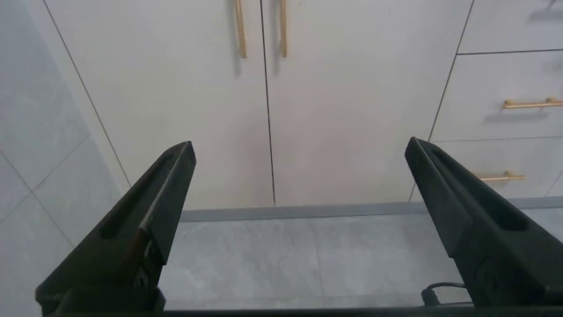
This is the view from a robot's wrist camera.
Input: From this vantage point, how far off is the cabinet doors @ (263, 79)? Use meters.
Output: Looks like 0.600 m.
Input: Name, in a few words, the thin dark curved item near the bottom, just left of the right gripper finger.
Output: A black cable or cord
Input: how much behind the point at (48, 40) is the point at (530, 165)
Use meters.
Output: Roughly 0.253 m farther from the camera.
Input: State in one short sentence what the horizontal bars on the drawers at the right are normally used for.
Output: They are used for pulling the drawers open.
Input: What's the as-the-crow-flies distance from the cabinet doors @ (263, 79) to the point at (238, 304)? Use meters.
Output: The distance is about 0.580 m.
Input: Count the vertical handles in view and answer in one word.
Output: Two
